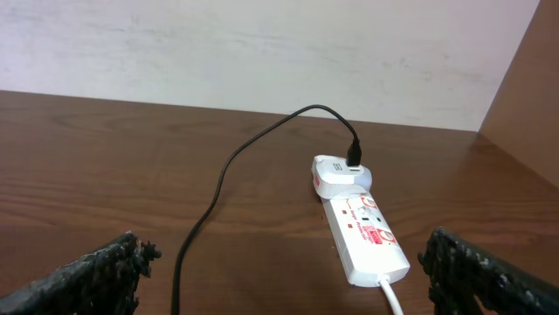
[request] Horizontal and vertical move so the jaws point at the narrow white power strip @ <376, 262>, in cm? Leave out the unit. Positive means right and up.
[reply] (9.6, -13.9)
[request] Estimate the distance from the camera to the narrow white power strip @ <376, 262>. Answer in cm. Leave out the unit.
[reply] 27.7
